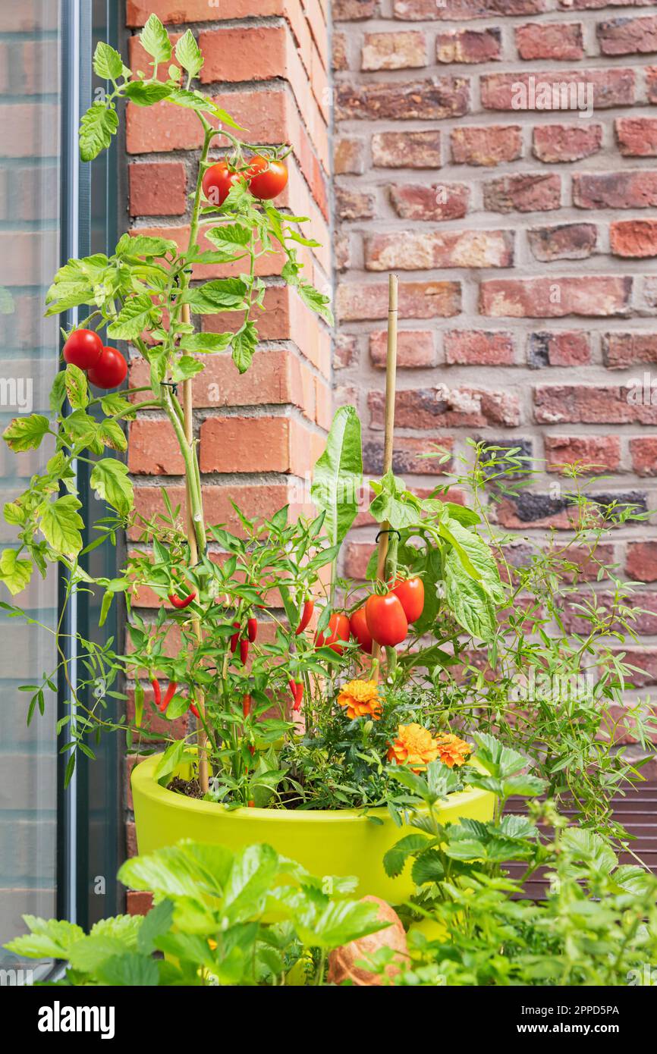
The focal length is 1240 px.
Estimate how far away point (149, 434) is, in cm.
162.1
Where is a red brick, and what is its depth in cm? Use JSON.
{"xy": [598, 79], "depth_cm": 199.9}
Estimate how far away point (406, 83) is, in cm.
202.3
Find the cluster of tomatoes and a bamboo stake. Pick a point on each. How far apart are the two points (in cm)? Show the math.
Cluster of tomatoes: at (378, 618), depth ≈ 127.6 cm
Bamboo stake: at (194, 561), depth ≈ 127.5 cm
Gap in the image plane ≈ 19.8 cm
Depth gap = 127.6 − 127.5 = 0.1 cm
Total distance = √(gap in the image plane² + depth gap²) = √(19.8² + 0.1²) = 19.8 cm
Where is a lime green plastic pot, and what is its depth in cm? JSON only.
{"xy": [290, 831], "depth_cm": 118.1}
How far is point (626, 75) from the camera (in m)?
1.994
